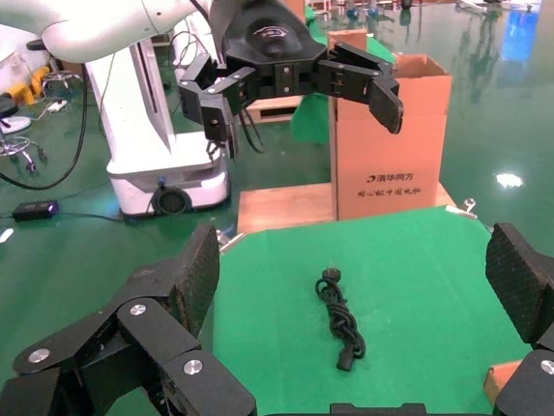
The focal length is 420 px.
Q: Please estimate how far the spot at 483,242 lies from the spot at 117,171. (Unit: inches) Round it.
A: 74
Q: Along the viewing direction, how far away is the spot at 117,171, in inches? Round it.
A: 88
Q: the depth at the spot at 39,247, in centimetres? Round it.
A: 230
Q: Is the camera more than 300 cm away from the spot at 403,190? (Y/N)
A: N
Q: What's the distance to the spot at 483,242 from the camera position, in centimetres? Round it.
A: 84
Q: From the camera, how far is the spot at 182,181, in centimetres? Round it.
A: 234
